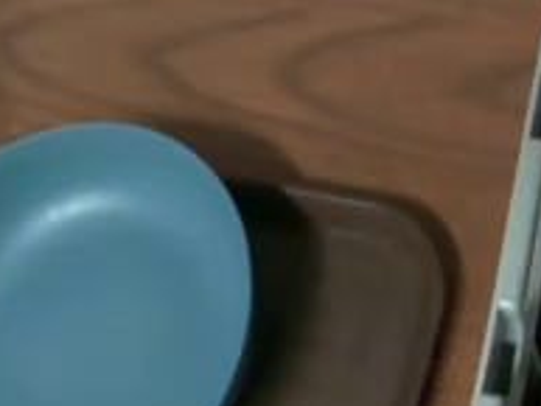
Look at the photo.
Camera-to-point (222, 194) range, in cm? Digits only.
41.8
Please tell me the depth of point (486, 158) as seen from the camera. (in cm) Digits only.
44.1
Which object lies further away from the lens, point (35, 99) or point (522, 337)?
point (35, 99)
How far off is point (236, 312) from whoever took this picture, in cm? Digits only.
42.3
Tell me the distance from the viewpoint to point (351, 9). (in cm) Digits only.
51.0
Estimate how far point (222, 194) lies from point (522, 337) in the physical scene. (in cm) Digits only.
16.0
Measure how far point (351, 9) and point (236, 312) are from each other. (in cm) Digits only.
19.2
